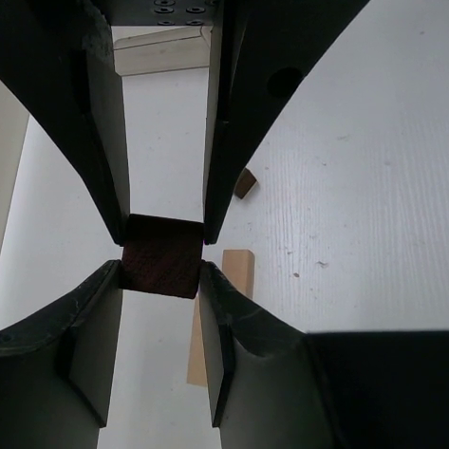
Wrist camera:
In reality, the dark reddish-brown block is 3 cm wide.
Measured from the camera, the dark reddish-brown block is 14 cm away.
